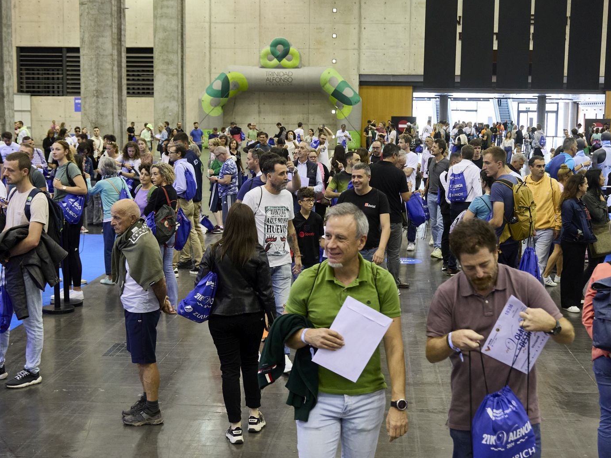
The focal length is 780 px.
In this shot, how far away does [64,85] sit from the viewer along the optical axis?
1360 inches

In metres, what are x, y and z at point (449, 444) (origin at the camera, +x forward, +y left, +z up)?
(5.28, -0.98, -1.46)

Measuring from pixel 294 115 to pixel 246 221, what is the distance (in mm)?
28757

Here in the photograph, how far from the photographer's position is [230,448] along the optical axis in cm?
518

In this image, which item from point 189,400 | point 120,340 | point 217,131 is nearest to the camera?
point 189,400

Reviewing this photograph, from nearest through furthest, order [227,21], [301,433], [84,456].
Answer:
[301,433]
[84,456]
[227,21]

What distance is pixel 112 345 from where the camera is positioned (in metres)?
7.60

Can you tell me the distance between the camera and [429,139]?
14.6 meters

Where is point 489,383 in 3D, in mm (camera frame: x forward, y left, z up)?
(3265, -769, -648)

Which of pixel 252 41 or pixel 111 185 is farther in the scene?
pixel 252 41

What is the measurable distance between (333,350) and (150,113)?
106 feet

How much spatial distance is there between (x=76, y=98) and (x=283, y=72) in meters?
9.26

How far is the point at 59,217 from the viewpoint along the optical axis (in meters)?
7.70

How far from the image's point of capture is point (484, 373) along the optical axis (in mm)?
3266

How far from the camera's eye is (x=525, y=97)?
1464 inches

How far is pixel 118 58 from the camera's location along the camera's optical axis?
74.7ft

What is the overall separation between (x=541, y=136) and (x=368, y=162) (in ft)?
68.8

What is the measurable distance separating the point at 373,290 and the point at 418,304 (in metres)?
6.14

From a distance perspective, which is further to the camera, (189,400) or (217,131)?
(217,131)

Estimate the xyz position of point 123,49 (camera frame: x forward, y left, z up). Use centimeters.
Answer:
(2339, 541, 536)

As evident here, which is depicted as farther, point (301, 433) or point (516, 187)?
point (516, 187)

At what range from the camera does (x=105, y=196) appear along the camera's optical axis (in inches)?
366

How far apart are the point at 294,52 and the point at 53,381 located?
2684 centimetres
